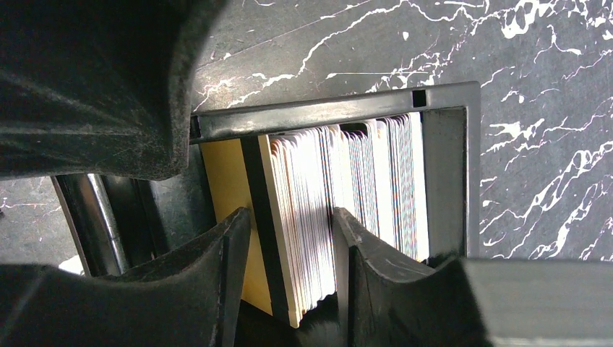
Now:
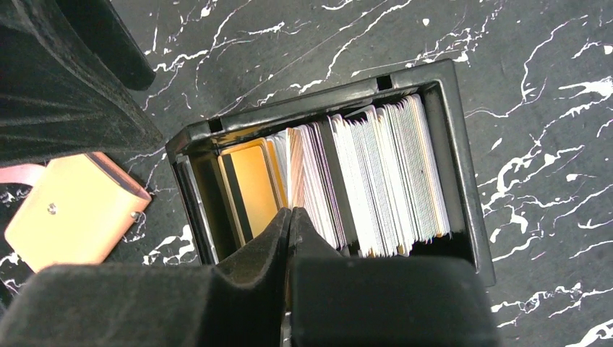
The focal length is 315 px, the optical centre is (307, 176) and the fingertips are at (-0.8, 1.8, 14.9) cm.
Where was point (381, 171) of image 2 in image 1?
[372, 189]
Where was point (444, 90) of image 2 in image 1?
[468, 115]
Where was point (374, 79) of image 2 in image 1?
[407, 92]
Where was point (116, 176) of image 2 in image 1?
out of view
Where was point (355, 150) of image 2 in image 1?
[349, 166]
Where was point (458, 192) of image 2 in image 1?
[461, 213]
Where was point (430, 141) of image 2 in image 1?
[423, 161]
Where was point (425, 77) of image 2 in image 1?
[456, 99]
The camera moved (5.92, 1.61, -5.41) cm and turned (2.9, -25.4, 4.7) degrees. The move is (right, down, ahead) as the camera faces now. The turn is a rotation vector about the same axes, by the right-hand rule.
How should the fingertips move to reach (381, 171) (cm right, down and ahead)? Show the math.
Match in image 1: (372, 189)
Lens distortion: small
Without the rotation = (372, 189) rotated by (-2.9, 25.4, -4.7) degrees = (547, 197)
Parallax in x = 547 - 381 = 166 px
Pixels from centre = 547 - 307 = 240 px
Depth = (focal length * move right - pixels from centre * move ahead) / parallax = (315 * 5.92 - 240 * (-5.41)) / 166 = (1864.8 - (-1298.4)) / 166 = 3163.2 / 166 = 19.1 cm
Right of the camera = (x - centre x) * depth / focal length = (381 - 307) * 19.1 / 315 = 4.5 cm
Down from the camera = (y - centre y) * depth / focal length = (171 - 176) * 19.1 / 315 = -0.3 cm
From the fingertips = (right, down, depth) - fingertips = (4.5, -0.3, 19.1) - (-0.8, 1.8, 14.9) = (5.3, -2.1, 4.2) cm
Between the fingers? no
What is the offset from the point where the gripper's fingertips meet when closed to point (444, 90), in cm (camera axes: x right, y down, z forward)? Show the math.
Match in image 1: (468, 115)
Lens distortion: small
Without the rotation = (468, 115) rotated by (-2.9, 25.4, -4.7) degrees = (703, 82)
Parallax in x = 703 - 444 = 259 px
Pixels from centre = 703 - 307 = 396 px
Depth = (focal length * move right - pixels from centre * move ahead) / parallax = (315 * 5.92 - 396 * (-5.41)) / 259 = (1864.8 - (-2142.36)) / 259 = 4007.16 / 259 = 15.5 cm
Right of the camera = (x - centre x) * depth / focal length = (444 - 307) * 15.5 / 315 = 6.7 cm
Down from the camera = (y - centre y) * depth / focal length = (90 - 176) * 15.5 / 315 = -4.2 cm
From the fingertips = (right, down, depth) - fingertips = (6.7, -4.2, 15.5) - (-0.8, 1.8, 14.9) = (7.5, -6.0, 0.6) cm
Between the fingers? no
